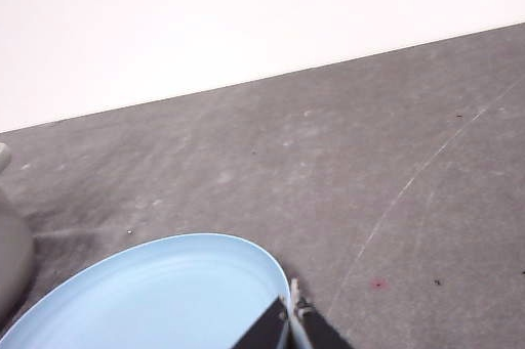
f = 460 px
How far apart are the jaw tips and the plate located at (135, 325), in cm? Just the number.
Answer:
22.1
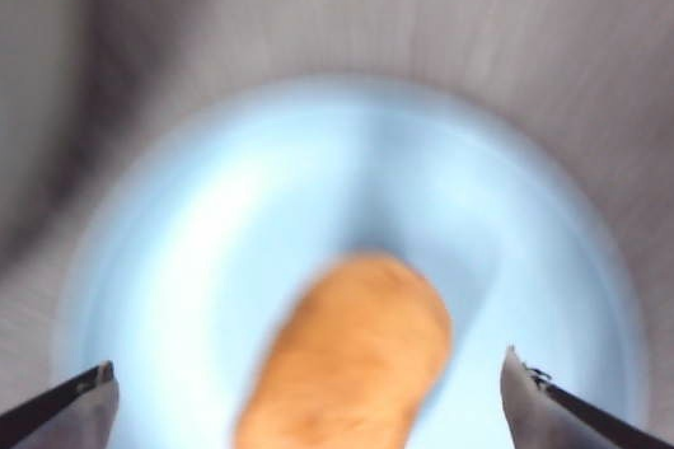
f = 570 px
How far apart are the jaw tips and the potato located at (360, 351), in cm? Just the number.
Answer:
3.5
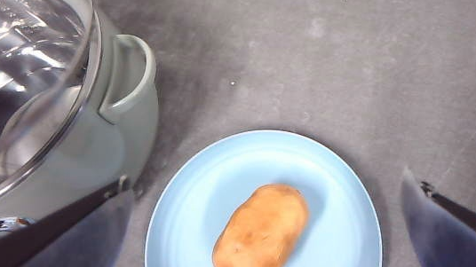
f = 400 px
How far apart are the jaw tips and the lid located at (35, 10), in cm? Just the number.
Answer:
33.9
